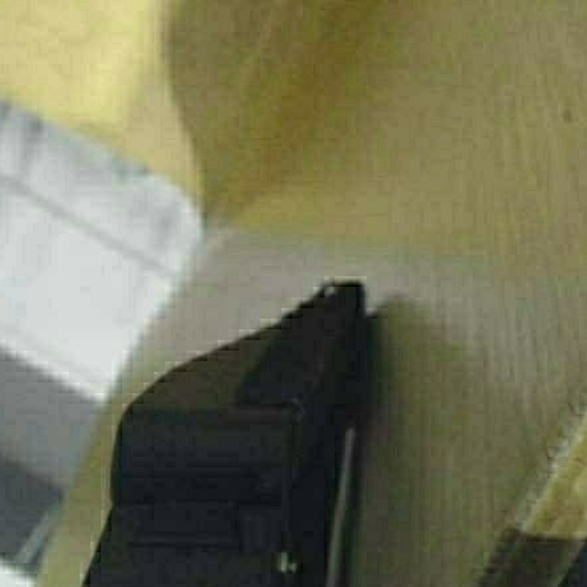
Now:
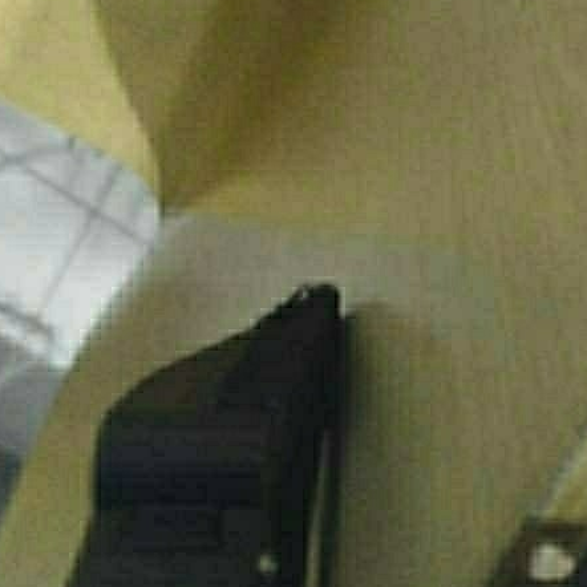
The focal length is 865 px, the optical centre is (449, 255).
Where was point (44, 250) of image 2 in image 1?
out of view
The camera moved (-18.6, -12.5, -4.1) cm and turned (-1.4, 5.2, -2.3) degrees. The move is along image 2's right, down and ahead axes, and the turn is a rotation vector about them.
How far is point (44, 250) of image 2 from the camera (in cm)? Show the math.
In image 1: out of view, so can't triangulate
Depth by eye ~ 107.0 cm
